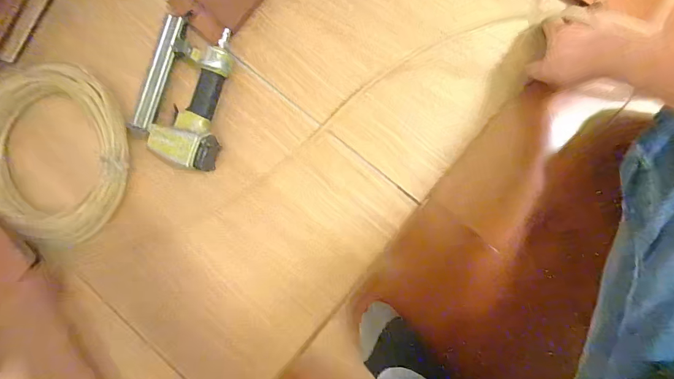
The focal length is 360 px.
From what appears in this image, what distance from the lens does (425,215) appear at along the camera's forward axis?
0.58m

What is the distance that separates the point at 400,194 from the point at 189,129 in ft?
1.18

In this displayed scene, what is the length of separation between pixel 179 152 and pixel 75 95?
26.1 cm

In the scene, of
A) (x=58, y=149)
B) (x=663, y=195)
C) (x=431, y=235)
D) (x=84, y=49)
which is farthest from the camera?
(x=58, y=149)

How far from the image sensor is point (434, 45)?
56.6cm

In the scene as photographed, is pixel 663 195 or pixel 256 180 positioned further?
pixel 256 180

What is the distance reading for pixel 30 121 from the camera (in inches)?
31.58

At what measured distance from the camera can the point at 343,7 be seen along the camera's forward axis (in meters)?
0.60

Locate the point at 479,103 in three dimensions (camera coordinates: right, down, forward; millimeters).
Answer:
(225, -134, 566)

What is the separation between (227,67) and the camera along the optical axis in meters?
0.60

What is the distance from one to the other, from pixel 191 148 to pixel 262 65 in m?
0.18

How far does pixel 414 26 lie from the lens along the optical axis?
0.57 metres

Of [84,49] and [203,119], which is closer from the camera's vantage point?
[203,119]

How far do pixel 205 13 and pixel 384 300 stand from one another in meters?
0.56

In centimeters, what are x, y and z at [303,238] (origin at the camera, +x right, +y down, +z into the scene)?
(-5.5, 8.2, 59.8)

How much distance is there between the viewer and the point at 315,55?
605mm

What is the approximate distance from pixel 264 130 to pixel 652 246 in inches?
21.17

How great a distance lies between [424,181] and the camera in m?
0.58

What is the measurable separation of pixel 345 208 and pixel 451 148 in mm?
197

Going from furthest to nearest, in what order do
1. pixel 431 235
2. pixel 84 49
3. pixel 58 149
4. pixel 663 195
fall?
pixel 58 149 > pixel 84 49 > pixel 431 235 > pixel 663 195

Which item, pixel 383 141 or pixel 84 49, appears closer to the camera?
pixel 383 141

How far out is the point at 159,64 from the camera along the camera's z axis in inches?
24.04

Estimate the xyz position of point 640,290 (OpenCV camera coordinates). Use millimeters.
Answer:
(312, 104, 368)
